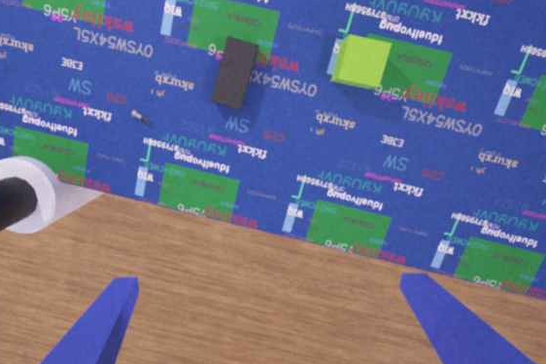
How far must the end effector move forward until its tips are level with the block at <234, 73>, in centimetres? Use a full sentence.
The fingertips would draw level with the block at <234, 73> after a forward move of 27.7 centimetres.
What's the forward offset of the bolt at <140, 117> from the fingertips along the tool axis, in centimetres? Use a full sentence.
The forward distance from the fingertips along the gripper's axis to the bolt at <140, 117> is 29.3 centimetres.
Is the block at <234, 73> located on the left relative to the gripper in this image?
Yes
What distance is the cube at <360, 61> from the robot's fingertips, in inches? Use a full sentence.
The distance separating the cube at <360, 61> from the fingertips is 11.1 inches.
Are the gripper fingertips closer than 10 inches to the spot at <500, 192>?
No
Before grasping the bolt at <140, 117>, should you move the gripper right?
No
